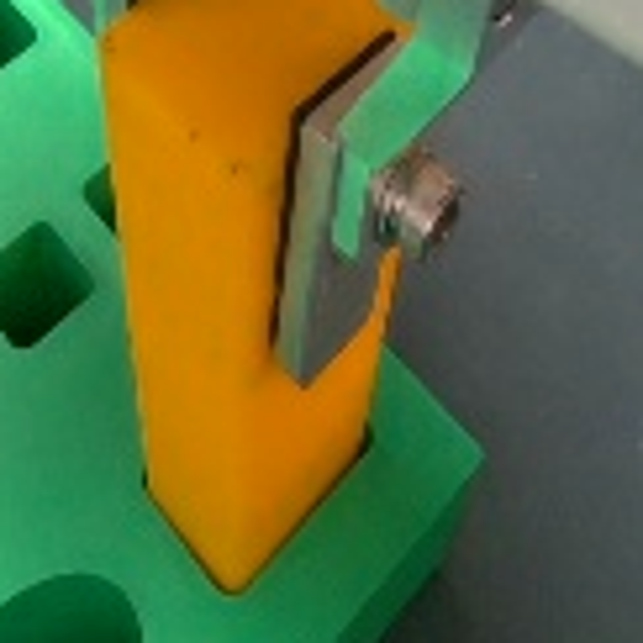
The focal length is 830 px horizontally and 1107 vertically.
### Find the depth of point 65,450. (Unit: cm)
About 20.2 cm.

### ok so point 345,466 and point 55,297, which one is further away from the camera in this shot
Point 55,297 lies farther out.

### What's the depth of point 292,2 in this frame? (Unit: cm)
Its depth is about 13.2 cm.

